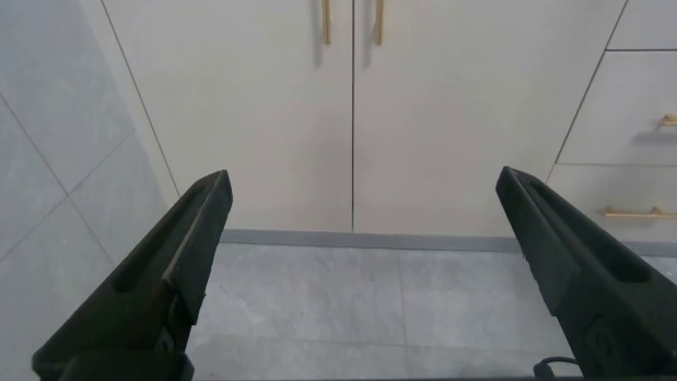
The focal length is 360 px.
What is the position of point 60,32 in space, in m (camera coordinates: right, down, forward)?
(-0.420, -0.239, 0.534)

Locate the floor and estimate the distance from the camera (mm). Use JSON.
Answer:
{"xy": [319, 313], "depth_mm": 874}

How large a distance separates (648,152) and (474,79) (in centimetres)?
42.0

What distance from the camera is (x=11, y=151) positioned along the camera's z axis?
0.458m

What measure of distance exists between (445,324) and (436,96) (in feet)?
1.764

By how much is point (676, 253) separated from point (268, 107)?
1093mm

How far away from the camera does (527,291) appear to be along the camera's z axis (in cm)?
89.9

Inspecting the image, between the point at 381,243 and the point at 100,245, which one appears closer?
the point at 100,245

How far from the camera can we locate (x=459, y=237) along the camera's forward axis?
956mm

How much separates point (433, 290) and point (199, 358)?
587 mm

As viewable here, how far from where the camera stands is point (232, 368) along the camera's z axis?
2.554 ft

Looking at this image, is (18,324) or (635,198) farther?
(635,198)

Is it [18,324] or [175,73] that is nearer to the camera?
[18,324]

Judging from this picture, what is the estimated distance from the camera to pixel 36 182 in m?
0.496

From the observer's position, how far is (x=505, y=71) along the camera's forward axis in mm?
621

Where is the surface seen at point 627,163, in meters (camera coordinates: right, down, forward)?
(0.609, -0.056, 0.734)

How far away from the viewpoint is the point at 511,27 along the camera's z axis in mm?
574

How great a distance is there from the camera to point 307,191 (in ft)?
2.709
